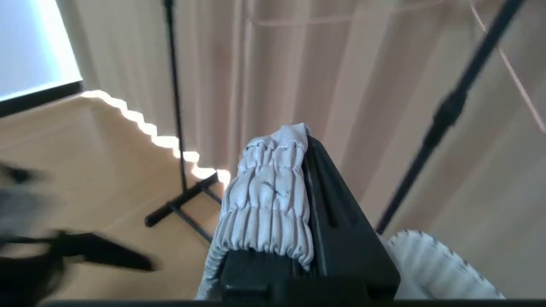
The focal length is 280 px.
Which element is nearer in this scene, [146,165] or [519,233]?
[519,233]

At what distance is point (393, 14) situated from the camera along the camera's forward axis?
59.1 cm

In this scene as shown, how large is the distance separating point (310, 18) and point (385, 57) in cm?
20.4

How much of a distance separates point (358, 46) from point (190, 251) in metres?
0.855

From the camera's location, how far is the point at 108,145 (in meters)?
1.342

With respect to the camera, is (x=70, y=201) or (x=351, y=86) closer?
(x=351, y=86)

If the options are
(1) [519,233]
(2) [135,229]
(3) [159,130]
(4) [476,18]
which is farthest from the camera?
(3) [159,130]

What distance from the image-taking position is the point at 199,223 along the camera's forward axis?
108.8 centimetres

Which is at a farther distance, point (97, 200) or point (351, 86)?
point (97, 200)

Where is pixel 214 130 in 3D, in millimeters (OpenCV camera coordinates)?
(-222, -98, 1077)

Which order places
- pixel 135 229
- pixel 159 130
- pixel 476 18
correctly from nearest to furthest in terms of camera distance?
pixel 476 18 → pixel 135 229 → pixel 159 130

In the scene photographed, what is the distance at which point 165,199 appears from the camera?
114.9cm

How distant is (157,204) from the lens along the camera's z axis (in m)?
1.129

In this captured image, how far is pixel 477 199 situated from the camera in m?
0.716

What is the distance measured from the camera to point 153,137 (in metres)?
1.390

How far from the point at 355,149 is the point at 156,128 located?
0.957 meters

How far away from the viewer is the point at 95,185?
45.72 inches

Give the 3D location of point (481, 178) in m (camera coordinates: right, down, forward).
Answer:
(0.517, 0.057, 0.682)

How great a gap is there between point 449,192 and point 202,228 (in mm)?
831

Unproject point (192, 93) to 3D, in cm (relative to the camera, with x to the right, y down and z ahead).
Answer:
(-31.4, -24.5, 109.6)

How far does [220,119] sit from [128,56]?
0.490 meters

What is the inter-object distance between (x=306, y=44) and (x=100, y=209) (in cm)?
97.9

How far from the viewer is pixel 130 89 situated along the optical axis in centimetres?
129.4
